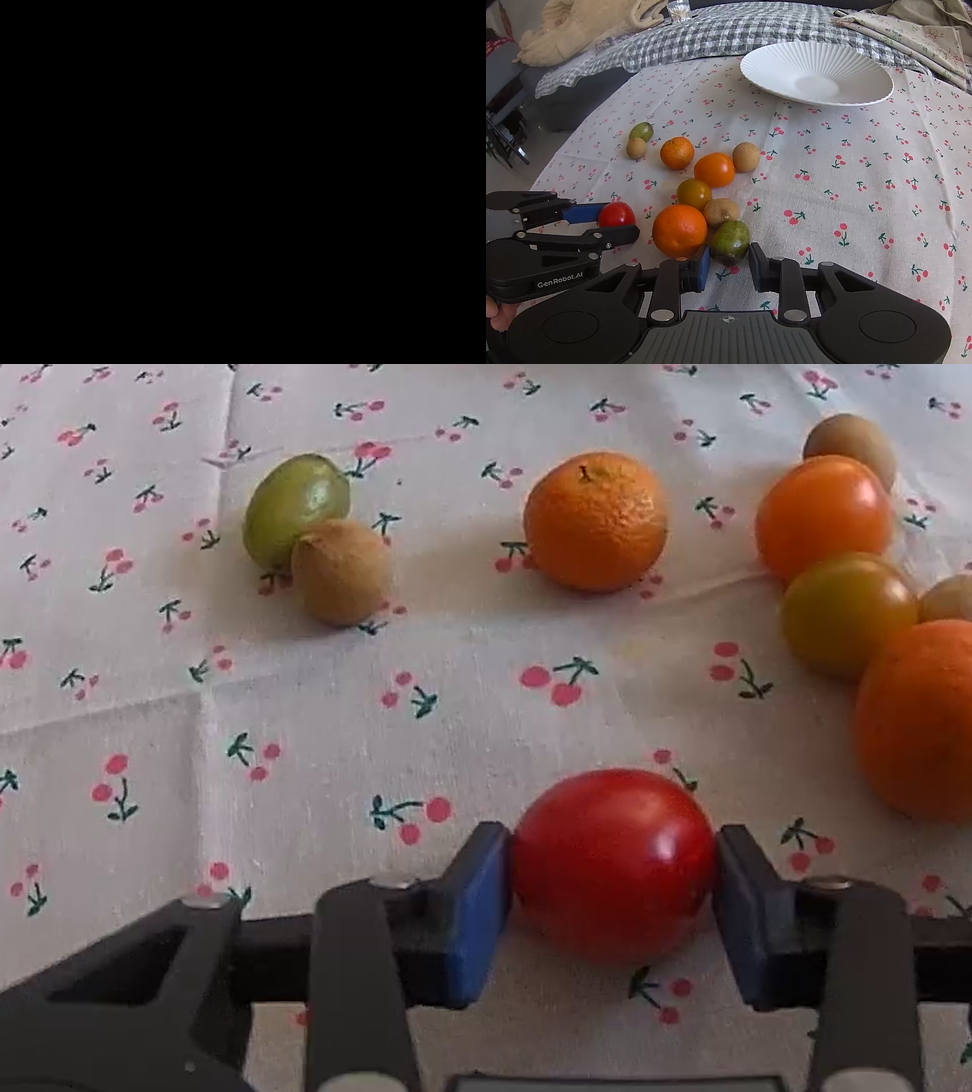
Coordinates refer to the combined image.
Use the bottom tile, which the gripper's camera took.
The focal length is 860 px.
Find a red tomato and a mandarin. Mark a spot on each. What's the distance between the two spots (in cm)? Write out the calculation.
Red tomato: at (614, 859), depth ≈ 13.4 cm
Mandarin: at (597, 522), depth ≈ 20.7 cm
Gap in the image plane ≈ 6.4 cm
Depth gap = 20.7 - 13.4 = 7.3 cm
Distance = sqrt(gap in the image plane^2 + depth gap^2) = sqrt(6.4^2 + 7.3^2) = 9.7 cm
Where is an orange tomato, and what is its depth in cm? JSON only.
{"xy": [824, 519], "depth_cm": 20.3}
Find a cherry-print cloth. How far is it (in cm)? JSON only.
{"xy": [165, 790], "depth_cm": 18.1}
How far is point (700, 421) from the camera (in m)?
0.266
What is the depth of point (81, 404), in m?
0.290
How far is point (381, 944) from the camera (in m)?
0.086
